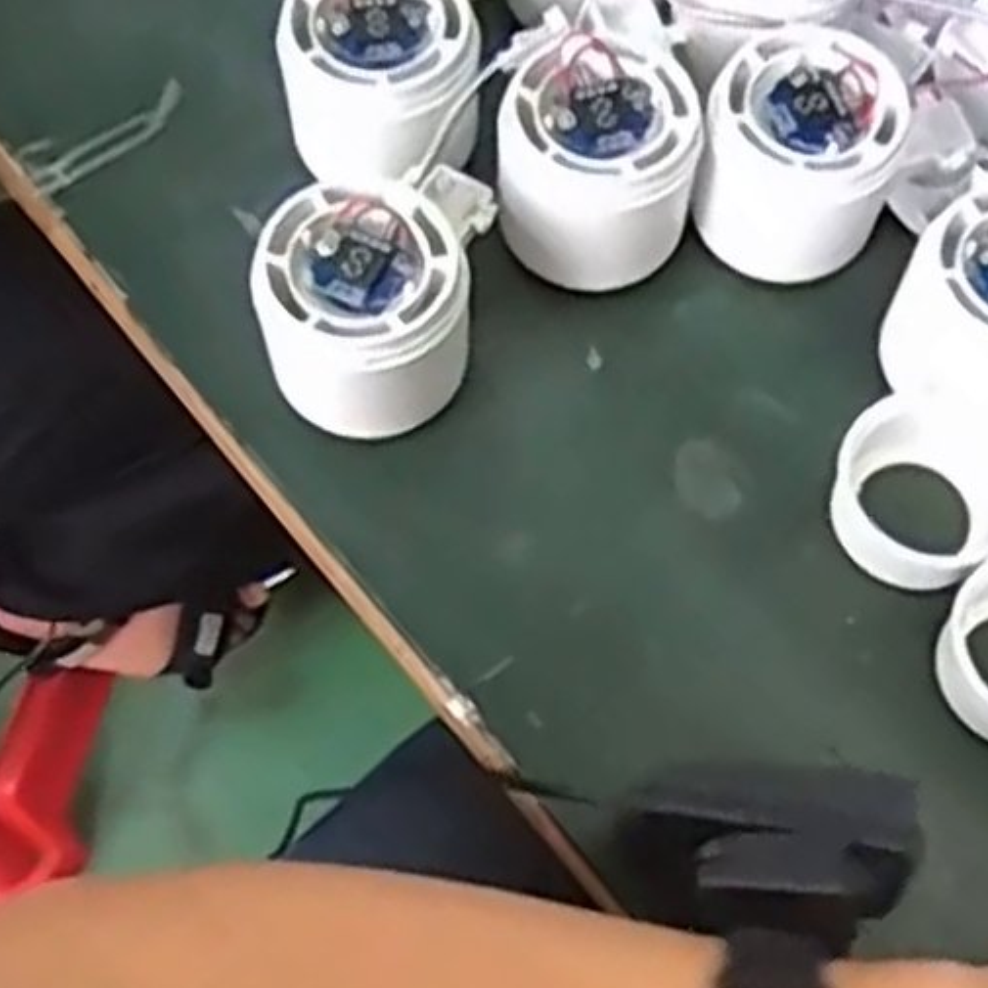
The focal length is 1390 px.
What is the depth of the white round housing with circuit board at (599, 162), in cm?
42.2
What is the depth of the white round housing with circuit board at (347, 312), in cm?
40.7
